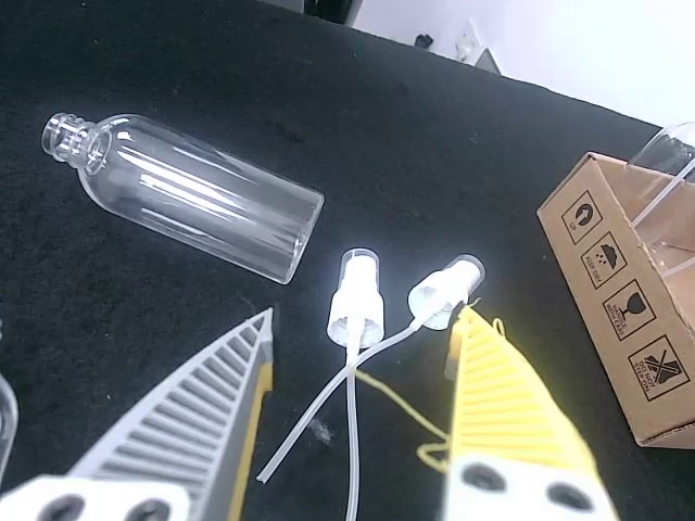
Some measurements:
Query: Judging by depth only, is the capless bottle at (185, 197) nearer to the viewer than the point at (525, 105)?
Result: yes
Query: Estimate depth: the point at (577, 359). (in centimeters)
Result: about 25.7 centimeters
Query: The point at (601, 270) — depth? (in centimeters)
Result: about 27.1 centimeters
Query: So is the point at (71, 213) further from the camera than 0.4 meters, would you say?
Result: no
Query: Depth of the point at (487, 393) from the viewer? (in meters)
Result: about 0.103 meters
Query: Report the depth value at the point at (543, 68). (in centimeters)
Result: about 117.2 centimeters
